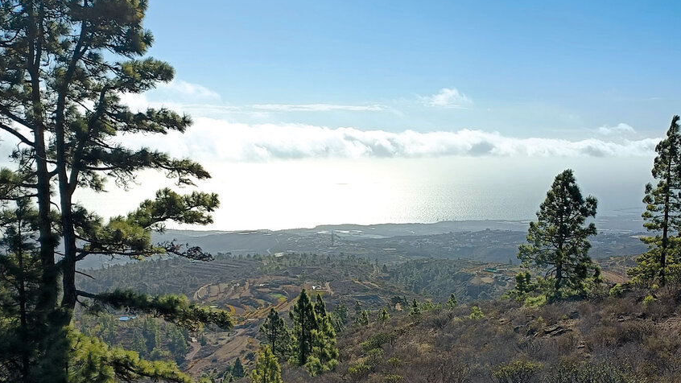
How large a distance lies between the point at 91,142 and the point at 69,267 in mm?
2433

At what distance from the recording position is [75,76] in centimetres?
986

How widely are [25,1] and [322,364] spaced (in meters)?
21.3

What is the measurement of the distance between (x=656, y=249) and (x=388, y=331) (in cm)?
1629

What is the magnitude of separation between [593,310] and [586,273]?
9.41 m

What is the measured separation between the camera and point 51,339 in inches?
360

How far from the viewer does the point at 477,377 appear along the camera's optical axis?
1056 centimetres

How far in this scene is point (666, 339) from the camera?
10.5 m

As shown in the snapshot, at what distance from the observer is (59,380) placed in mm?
9083

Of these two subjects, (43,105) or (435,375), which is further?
(435,375)

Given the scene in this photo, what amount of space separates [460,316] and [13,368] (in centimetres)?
2232

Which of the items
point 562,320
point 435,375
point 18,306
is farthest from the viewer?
point 562,320

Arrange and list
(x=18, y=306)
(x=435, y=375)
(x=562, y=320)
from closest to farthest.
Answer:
(x=18, y=306), (x=435, y=375), (x=562, y=320)

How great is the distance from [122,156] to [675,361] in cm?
1184

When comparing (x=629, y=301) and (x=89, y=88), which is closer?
(x=89, y=88)

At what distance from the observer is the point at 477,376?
10749 millimetres

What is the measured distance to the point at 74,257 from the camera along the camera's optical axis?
979 centimetres

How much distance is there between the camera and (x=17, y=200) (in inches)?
380

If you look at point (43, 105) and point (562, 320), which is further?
point (562, 320)

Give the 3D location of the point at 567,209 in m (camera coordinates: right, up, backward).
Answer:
(13.98, -1.15, -25.19)

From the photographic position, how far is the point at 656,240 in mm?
21987

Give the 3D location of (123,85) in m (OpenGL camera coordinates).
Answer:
(-4.09, 2.11, -9.96)

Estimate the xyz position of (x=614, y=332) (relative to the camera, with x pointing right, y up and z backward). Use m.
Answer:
(8.16, -4.21, -12.03)
